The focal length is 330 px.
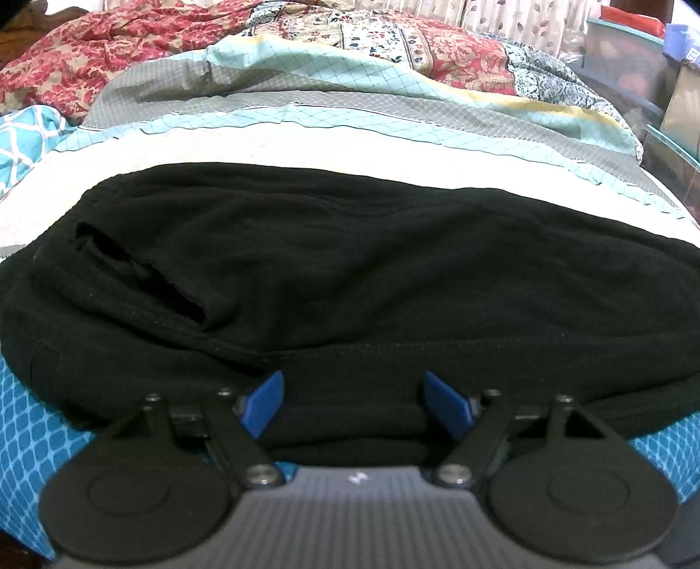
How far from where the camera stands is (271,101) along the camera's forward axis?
46.0 cm

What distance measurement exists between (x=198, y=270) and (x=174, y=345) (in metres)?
0.040

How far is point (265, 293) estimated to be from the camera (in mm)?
151

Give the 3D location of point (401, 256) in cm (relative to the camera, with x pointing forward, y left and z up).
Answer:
(18.6, -2.4, 2.7)

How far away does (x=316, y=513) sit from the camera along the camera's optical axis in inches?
1.92

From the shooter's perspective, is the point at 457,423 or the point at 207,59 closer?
the point at 457,423

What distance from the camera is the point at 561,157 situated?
453 millimetres

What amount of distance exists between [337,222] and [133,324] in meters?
0.130

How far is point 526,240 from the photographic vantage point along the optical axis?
21.7cm

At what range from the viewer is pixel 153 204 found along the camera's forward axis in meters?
0.159

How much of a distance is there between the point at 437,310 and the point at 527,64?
828mm

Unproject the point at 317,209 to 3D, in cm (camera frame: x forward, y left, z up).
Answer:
(20.2, 2.7, 5.9)

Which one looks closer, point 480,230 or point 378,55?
point 480,230

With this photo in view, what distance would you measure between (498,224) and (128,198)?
254mm

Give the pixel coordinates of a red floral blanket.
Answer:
(88, 57)

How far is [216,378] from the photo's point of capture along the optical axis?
0.424 ft

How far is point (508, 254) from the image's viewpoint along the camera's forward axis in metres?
0.206

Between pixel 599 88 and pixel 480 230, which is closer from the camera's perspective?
pixel 480 230
